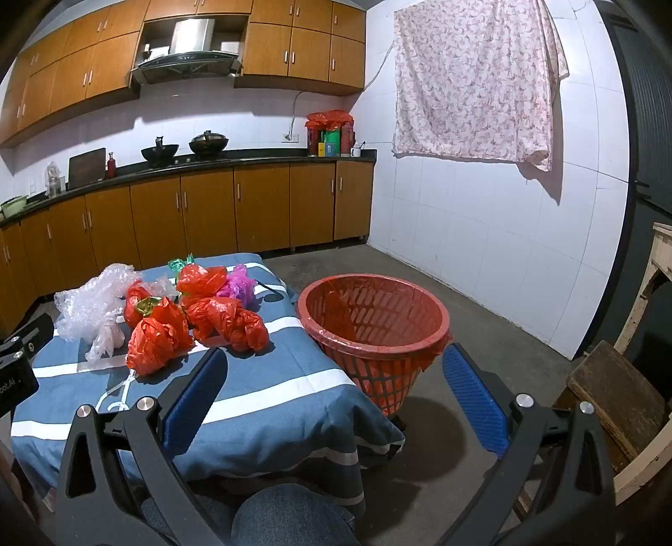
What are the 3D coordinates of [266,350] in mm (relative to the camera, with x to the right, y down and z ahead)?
(-96, 103, 335)

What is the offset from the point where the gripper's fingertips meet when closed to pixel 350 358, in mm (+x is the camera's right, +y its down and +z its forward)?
(20, 85, 234)

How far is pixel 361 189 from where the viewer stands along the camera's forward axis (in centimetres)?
206.3

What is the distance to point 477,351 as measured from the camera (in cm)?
102.4

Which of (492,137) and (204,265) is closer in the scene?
(204,265)

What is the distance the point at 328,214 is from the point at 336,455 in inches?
73.87

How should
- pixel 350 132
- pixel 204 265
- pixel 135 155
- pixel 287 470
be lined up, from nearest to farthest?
pixel 287 470
pixel 204 265
pixel 135 155
pixel 350 132

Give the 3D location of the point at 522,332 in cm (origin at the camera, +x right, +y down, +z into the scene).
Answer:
(101.8, 31.8, 112.8)

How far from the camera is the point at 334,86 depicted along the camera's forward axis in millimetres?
1841

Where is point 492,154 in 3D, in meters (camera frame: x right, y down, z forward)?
(0.834, -0.641, 1.095)

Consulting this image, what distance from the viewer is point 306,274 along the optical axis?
1708 millimetres

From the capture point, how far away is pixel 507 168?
1054 mm

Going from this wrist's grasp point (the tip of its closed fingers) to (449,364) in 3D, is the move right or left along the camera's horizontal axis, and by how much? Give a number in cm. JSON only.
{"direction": "right", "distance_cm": 4.9}

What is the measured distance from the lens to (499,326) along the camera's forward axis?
1.196 meters

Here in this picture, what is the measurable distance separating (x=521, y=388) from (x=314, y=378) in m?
0.986

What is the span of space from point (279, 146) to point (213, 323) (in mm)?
2186

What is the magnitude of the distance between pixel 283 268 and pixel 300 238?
317 millimetres

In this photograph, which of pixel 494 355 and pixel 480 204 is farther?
pixel 480 204

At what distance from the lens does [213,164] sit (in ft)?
4.754

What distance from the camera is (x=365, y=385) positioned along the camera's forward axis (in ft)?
1.283

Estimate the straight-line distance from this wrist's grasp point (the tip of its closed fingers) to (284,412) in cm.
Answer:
16.9

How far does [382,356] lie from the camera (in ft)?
1.118

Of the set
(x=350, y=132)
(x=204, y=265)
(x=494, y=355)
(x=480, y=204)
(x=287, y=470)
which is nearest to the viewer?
(x=287, y=470)

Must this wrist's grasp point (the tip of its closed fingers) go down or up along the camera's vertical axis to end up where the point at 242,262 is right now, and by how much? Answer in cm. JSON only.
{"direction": "up", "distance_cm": 6.6}

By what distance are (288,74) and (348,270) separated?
1.606m

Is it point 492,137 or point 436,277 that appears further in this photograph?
point 436,277

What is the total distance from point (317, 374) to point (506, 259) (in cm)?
131.4
